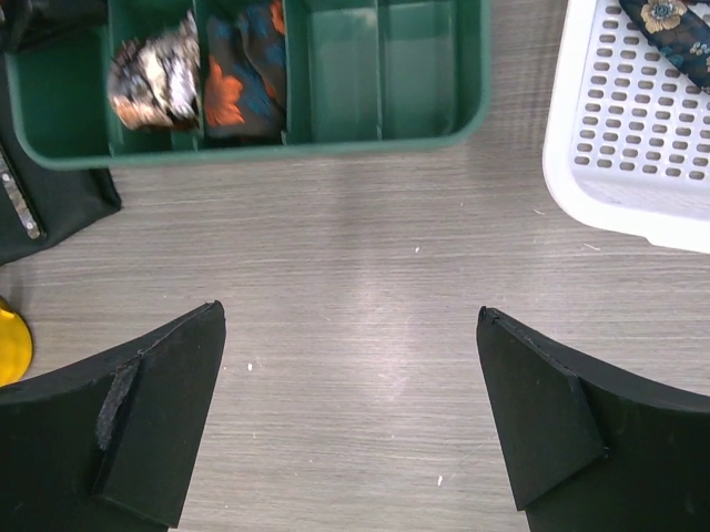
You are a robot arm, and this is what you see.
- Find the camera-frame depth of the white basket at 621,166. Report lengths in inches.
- About 12.3 inches.
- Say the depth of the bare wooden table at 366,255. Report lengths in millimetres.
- About 347 millimetres.
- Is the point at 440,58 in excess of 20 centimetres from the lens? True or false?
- True.
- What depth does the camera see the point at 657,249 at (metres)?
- About 0.318 metres.
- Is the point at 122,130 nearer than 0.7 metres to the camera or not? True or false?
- True.
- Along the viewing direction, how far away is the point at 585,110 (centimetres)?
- About 30.7 centimetres.
